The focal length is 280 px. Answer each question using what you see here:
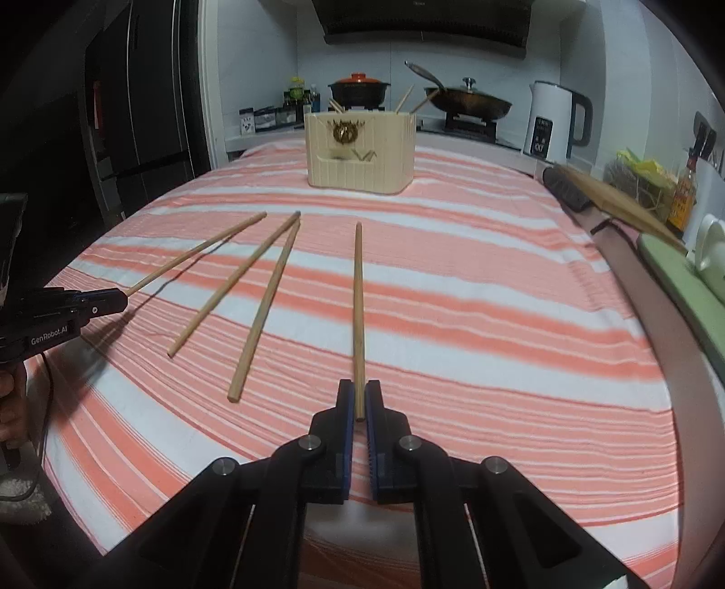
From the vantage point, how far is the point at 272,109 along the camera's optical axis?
84.2cm

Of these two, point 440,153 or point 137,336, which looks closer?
point 137,336

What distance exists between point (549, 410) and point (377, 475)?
0.128m

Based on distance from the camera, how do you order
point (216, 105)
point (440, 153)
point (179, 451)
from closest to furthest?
point (179, 451) < point (440, 153) < point (216, 105)

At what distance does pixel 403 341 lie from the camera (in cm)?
17.9

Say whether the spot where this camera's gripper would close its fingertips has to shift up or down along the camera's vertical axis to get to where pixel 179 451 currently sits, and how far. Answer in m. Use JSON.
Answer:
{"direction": "down", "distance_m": 0.040}

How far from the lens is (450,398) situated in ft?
0.480

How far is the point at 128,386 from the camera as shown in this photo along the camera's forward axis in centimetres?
14.3

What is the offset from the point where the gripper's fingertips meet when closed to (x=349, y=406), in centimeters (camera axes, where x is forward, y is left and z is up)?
(-2.3, 0.4, 0.0)

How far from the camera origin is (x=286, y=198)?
385 mm

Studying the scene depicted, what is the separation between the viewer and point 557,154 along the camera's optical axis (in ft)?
1.674

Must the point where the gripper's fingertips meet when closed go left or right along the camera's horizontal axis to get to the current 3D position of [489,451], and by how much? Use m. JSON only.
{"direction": "right", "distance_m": 0.067}

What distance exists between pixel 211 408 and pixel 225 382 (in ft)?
0.066

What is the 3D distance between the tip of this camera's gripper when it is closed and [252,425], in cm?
6.3

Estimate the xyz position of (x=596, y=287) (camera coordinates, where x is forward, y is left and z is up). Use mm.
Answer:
(211, -251, 26)

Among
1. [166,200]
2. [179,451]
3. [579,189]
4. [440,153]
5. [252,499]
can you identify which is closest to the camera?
[252,499]

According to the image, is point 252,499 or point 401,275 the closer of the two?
point 252,499

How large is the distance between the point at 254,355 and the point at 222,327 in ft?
0.135

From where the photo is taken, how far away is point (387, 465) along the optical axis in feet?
0.242

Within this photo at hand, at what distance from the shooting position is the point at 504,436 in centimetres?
12.5

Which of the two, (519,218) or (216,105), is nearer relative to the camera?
(519,218)

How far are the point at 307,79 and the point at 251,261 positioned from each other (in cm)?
137.4

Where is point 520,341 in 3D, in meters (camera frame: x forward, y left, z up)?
(0.175, -0.117, -0.021)

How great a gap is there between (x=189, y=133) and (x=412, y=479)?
116.7cm

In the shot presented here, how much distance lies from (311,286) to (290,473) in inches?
6.76

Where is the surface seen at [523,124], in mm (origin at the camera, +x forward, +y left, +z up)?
(871, -748, 849)

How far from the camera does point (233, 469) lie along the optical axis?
6.2cm
